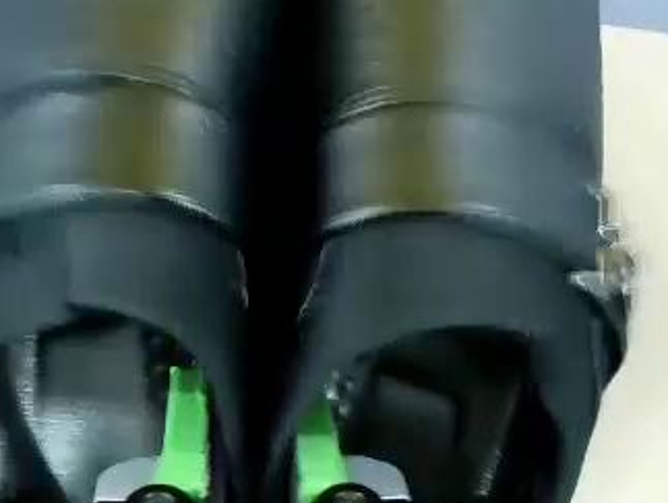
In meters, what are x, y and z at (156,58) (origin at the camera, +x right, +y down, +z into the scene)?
(-0.028, -0.031, 0.116)

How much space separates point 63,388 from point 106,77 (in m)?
0.056

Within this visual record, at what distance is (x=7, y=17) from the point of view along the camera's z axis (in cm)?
11.7

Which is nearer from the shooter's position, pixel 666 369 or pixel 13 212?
pixel 13 212

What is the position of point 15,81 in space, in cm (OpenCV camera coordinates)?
(-5.2, -2.8, 11.3)

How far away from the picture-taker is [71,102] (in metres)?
0.111

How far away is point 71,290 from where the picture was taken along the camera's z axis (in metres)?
0.103

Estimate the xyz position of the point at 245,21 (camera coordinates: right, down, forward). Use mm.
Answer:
(-15, -41, 129)

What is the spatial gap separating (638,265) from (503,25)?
22.2 centimetres

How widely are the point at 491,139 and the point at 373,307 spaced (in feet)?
0.111

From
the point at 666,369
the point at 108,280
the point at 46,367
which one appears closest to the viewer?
the point at 108,280

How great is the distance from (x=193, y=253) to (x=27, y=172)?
29 millimetres

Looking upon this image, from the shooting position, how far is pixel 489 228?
0.116 metres

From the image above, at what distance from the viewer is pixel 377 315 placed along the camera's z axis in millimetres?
112

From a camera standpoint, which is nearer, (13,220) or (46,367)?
(13,220)

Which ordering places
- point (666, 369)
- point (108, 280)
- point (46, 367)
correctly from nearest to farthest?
point (108, 280), point (46, 367), point (666, 369)

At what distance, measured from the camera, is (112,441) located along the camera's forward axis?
13.1 centimetres

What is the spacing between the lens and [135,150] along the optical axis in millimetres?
111

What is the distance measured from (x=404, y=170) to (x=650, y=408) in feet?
0.827

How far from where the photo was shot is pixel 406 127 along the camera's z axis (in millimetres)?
121

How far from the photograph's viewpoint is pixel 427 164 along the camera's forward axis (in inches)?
4.66

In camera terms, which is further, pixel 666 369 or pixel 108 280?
pixel 666 369
